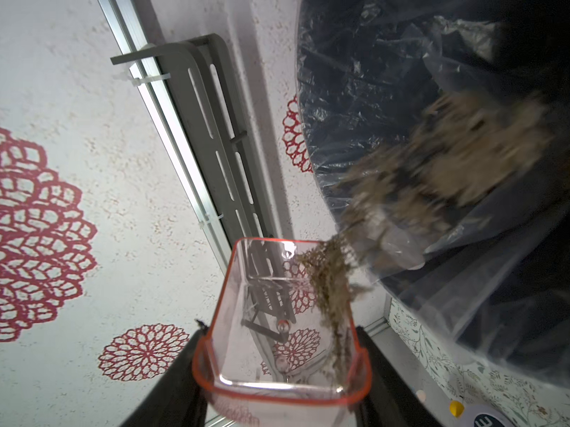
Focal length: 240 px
Operator: Which one is more distant from the lens: the surface at (285, 106) or the surface at (558, 175)?
Robot: The more distant is the surface at (285, 106).
Operator: the surface at (378, 106) further from lens than the surface at (153, 210)
Yes or no?
Robot: no
Operator: Tell which is farther away: the surface at (17, 290) or the surface at (318, 206).
Robot: My answer is the surface at (318, 206).
Operator: How far away from the viewer does the surface at (286, 231) sit? Roughly is fine.
Robot: The camera is 0.52 m from the surface at (286, 231).
Operator: How long would a straight line from the surface at (153, 210) to the surface at (378, 106) be? Roughly is fine.
Robot: They're about 0.34 m apart.
Operator: Estimate, in the real 3D scene, the distance from the surface at (318, 206) to the surface at (17, 290). Roughly is fine.
Robot: Approximately 0.51 m.
